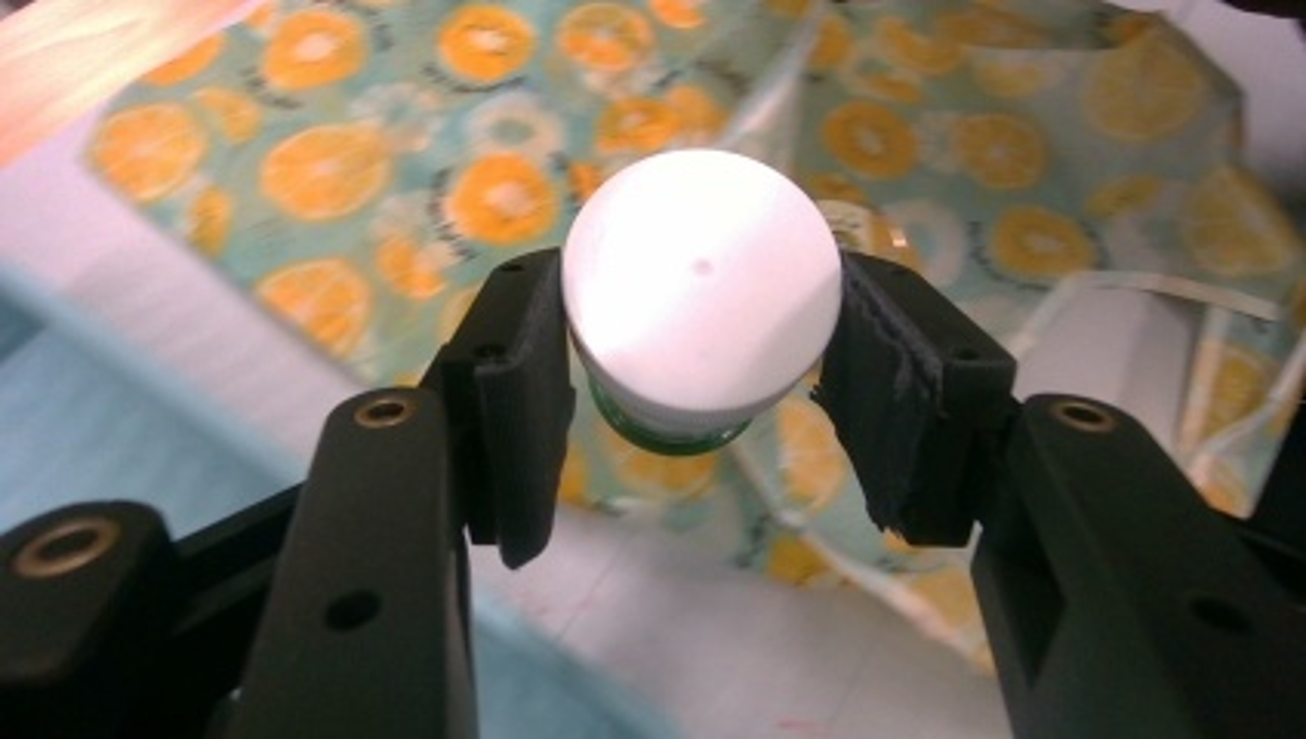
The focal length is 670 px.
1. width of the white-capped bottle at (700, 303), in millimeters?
The breadth of the white-capped bottle at (700, 303) is about 38 millimeters.
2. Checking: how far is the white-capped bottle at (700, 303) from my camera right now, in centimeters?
From where the picture was taken, the white-capped bottle at (700, 303) is about 8.7 centimeters away.
